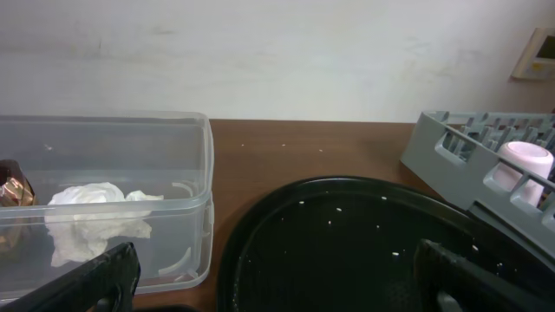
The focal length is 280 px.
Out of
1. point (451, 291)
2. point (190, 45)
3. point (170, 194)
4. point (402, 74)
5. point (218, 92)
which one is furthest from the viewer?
point (402, 74)

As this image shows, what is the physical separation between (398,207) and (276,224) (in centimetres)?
18.8

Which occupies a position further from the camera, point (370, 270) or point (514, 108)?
point (514, 108)

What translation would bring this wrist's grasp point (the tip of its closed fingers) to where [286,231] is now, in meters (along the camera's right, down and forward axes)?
(0.011, 0.058, 0.248)

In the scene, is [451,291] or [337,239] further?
[337,239]

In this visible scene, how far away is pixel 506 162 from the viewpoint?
1.202ft

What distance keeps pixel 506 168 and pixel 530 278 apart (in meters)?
0.135

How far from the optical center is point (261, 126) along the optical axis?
0.615m

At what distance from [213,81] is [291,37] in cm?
18.1

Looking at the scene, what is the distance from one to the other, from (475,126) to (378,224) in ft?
1.160

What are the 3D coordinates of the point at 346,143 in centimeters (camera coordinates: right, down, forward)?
(14.3, -2.8, 59.1)

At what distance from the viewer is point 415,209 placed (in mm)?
411

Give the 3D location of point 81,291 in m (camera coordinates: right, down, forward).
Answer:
(-0.048, 0.033, 0.069)

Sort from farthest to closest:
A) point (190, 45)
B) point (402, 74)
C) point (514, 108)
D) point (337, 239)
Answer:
point (514, 108) → point (402, 74) → point (190, 45) → point (337, 239)

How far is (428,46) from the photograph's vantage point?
650mm

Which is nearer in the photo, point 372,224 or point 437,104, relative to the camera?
point 372,224

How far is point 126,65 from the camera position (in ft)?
1.722

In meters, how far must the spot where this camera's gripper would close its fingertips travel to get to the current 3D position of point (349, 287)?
0.227

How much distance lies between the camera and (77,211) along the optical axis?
8.06 inches

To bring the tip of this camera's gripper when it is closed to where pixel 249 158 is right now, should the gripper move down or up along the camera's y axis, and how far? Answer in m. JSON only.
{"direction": "up", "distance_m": 0.031}

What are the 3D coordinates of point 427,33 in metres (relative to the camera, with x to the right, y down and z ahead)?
(0.337, -0.279, 0.632)

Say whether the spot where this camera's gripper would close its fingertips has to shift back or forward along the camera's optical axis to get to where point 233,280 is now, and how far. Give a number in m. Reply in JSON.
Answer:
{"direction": "forward", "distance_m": 0.178}

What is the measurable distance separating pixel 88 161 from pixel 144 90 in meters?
0.232

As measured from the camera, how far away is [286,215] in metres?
0.367

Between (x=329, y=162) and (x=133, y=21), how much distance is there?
1.403 feet

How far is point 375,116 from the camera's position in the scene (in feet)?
2.347

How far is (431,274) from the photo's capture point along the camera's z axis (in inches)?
3.36
